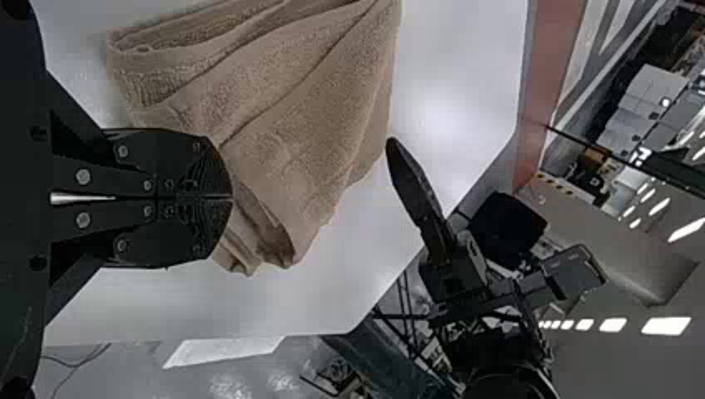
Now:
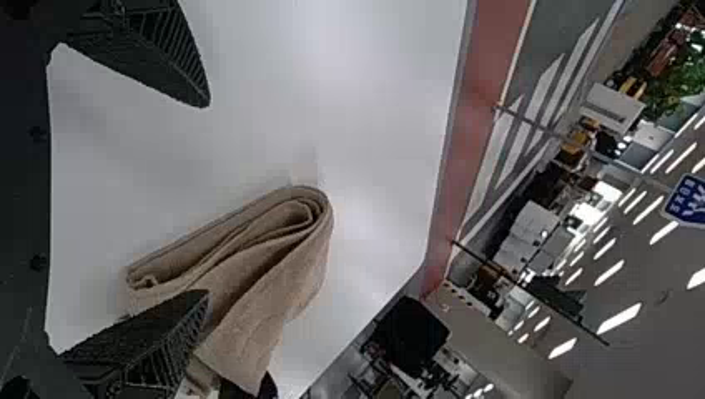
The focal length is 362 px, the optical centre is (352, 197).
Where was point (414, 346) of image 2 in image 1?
[512, 241]
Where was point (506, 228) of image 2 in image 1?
[614, 102]
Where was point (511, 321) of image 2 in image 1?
[619, 208]
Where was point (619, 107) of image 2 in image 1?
out of view
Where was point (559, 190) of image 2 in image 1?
[688, 44]
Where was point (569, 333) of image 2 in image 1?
[695, 213]
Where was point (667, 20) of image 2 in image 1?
out of view
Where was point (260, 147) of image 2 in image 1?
out of view
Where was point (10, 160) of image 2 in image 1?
out of view
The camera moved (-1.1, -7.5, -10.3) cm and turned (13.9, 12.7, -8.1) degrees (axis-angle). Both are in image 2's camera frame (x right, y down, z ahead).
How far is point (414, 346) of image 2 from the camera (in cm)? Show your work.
In image 1: (512, 241)
Lens distortion: small
With the camera's turn undone = (512, 241) rotated by (-13.9, -12.7, 8.1) degrees = (417, 345)
Disparity in x = 417 − 414 = 3 px, too small to triangulate
Estimated depth ≈ 408.3 cm
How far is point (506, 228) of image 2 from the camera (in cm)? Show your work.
In image 1: (614, 102)
Lens distortion: small
With the camera's turn undone = (614, 102) rotated by (-13.9, -12.7, 8.1) degrees = (507, 225)
Disparity in y = 225 − 228 = -3 px, too small to triangulate
Estimated depth ≈ 767.3 cm
